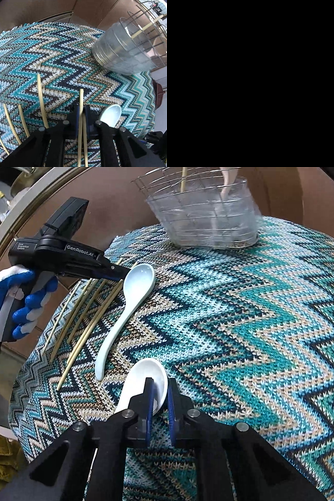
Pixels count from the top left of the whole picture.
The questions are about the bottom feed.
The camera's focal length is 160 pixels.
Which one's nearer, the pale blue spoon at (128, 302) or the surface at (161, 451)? surface at (161, 451)
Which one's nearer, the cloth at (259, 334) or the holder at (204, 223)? cloth
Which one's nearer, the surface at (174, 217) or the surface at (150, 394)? surface at (150, 394)
